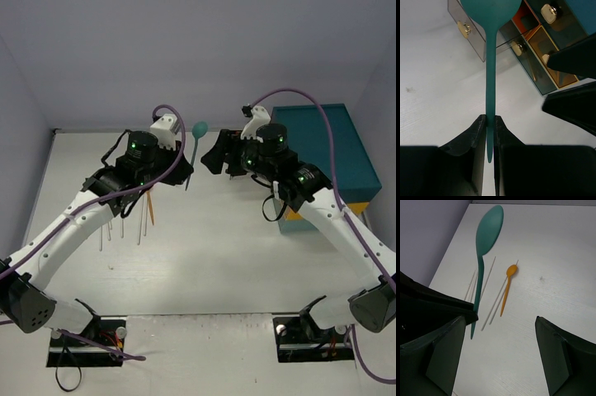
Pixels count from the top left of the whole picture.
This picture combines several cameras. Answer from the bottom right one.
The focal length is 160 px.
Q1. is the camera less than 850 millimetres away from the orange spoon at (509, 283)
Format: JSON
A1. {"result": true}

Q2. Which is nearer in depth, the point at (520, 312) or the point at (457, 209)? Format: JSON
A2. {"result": "point at (520, 312)"}

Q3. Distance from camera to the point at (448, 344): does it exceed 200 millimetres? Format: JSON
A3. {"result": false}

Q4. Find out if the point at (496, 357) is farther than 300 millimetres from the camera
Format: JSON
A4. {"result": true}

